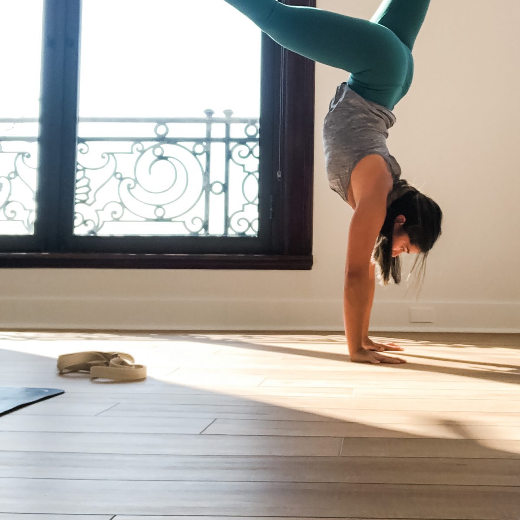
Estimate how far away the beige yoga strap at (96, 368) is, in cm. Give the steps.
Endpoints: (56, 364), (146, 369)
Actual span ≈ 24.2 cm
Apparent span = √((146 − 56)² + (369 − 364)²) = 90 px
Focal length ≈ 800 px
Distance = focal length × actual span ÷ apparent span = 800 × 24.2 ÷ 90 = 215.1 cm
